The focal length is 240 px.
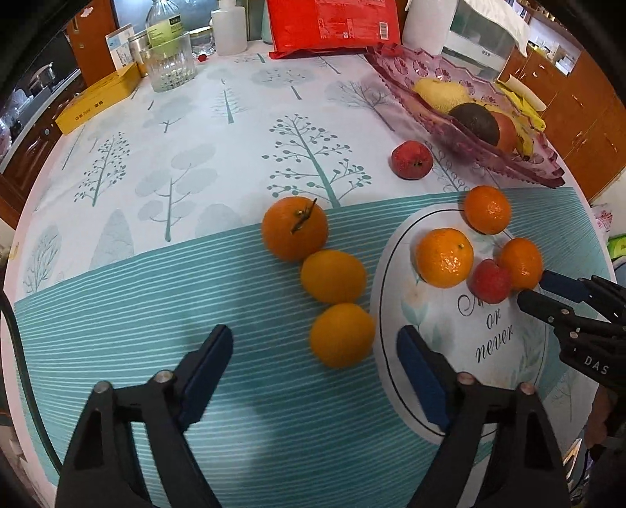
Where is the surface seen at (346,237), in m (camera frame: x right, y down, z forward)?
(0.024, -0.019, 0.165)

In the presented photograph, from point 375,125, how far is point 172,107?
256mm

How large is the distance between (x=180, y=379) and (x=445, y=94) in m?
0.310

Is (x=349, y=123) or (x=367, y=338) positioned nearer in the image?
(x=367, y=338)

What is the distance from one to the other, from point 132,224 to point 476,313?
28.5 centimetres

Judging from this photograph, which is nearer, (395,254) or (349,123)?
(395,254)

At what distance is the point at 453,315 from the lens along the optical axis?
0.485 feet

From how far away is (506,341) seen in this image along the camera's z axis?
0.142 m

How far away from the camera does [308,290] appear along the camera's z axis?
0.130 metres

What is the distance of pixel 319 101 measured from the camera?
9.15 inches

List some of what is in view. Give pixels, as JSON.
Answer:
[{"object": "yellow box", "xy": [98, 104]}, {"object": "red packet", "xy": [332, 27]}, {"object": "glass", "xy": [168, 67]}]

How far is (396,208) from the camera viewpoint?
0.178 m

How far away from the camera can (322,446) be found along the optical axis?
0.369ft

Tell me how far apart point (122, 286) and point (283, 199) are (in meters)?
0.136

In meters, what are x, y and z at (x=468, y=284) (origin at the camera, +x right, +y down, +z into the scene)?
(0.122, 0.015, 0.158)

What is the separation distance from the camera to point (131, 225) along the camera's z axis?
0.516 ft

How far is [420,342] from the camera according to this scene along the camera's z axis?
3.54 inches

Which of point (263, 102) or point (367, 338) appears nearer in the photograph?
point (367, 338)
